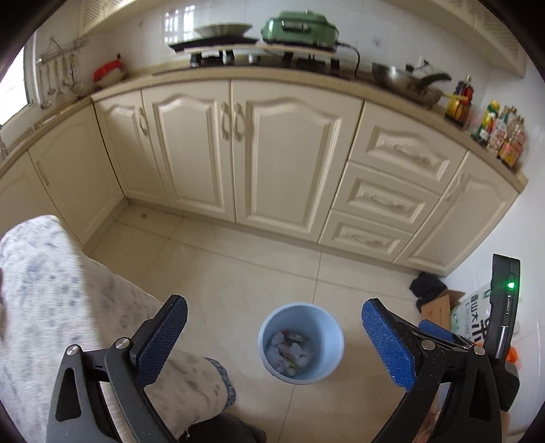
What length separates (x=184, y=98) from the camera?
575mm

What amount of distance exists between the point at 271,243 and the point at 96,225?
40.29 inches

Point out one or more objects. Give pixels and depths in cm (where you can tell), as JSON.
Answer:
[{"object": "light blue bin", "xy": [300, 343], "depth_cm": 71.5}, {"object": "cloth-covered table", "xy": [51, 307]}]

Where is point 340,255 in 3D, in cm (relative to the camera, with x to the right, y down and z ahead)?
(33.1, 7.2, 104.8)

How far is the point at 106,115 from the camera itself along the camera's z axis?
0.645 metres

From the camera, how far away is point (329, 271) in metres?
1.005

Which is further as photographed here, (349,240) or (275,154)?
(349,240)

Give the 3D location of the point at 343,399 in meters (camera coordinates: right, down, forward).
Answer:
(0.265, 0.608, 0.641)

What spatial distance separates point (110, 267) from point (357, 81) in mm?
1332

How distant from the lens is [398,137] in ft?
1.710

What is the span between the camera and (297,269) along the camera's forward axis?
99.9 centimetres

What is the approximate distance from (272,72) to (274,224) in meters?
0.624

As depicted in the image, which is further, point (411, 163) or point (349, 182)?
point (349, 182)

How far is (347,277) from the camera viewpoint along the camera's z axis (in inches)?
38.92

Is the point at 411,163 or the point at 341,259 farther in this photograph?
the point at 341,259

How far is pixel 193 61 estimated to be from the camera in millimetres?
597

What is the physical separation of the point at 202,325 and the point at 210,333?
4.6 centimetres

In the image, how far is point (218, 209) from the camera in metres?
0.965
